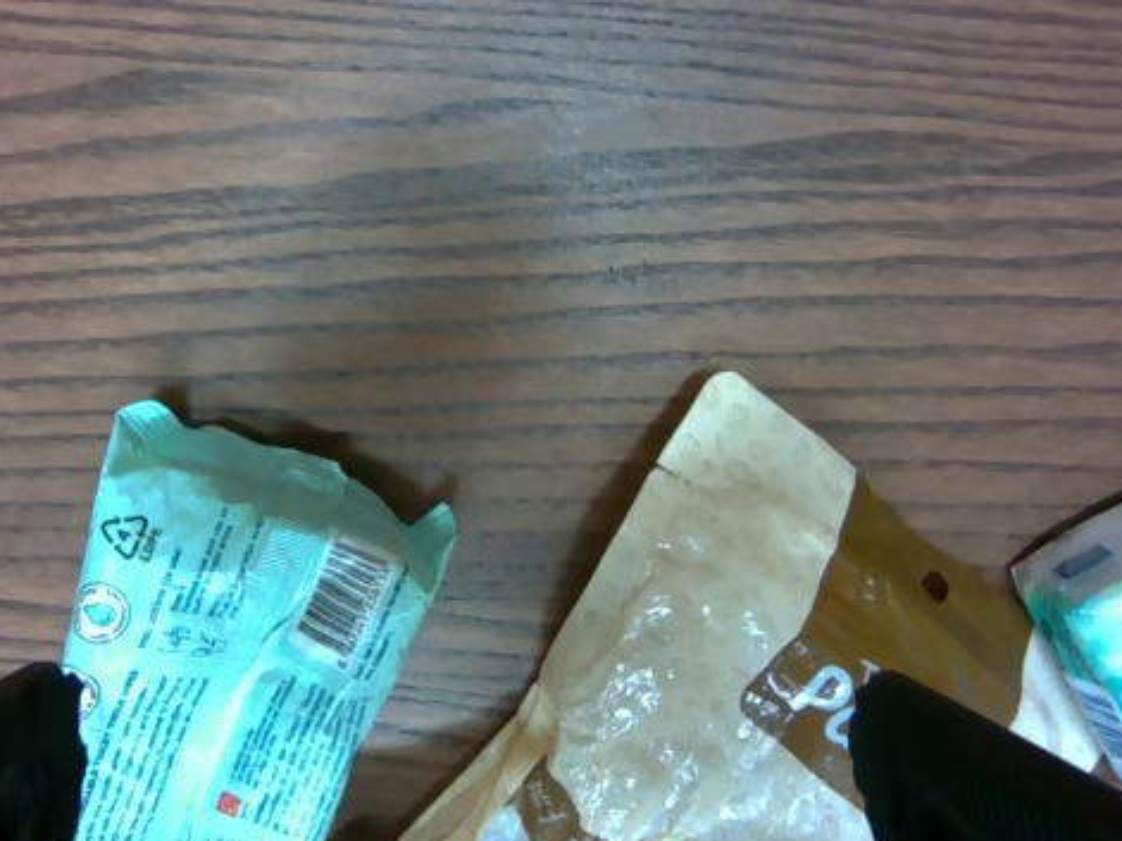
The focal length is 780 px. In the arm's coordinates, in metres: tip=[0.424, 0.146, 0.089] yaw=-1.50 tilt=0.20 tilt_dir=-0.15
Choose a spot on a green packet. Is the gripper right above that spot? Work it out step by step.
Green packet: at (260, 575)
Going straight down, the gripper lands at: (467, 481)
Gap right in the image ~ -0.044 m
Gap up in the image ~ -0.014 m
Image right, in the arm's axes = (cos(yaw), sin(yaw)) = (cos(-1.50), sin(-1.50)) = (0.071, -0.997)
Image up, in the arm's axes = (-sin(yaw), cos(yaw)) = (0.997, 0.071)
Move = gap right * image right + gap up * image up = -0.044 * (0.071, -0.997) + (-0.014) * (0.997, 0.071) = (-0.017, 0.043) m
New position = tip + move = (0.424, 0.146) + (-0.017, 0.043) = (0.407, 0.189) m
Distance to move = sqrt((-0.017)**2 + 0.043**2) = 0.046 m
Lined up (within 0.02 m)? 0.046 >= 0.02, so no
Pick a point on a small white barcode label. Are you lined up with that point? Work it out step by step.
Small white barcode label: at (360, 568)
Going straight down, the gripper lands at: (467, 481)
Gap right in the image ~ -0.023 m
Gap up in the image ~ -0.012 m
Image right, in the arm's axes = (cos(yaw), sin(yaw)) = (cos(-1.50), sin(-1.50)) = (0.071, -0.997)
Image up, in the arm's axes = (-sin(yaw), cos(yaw)) = (0.997, 0.071)
Move = gap right * image right + gap up * image up = -0.023 * (0.071, -0.997) + (-0.012) * (0.997, 0.071) = (-0.014, 0.022) m
New position = tip + move = (0.424, 0.146) + (-0.014, 0.022) = (0.410, 0.168) m
Distance to move = sqrt((-0.014)**2 + 0.022**2) = 0.026 m
Lined up (within 0.02 m)? 0.026 >= 0.02, so no
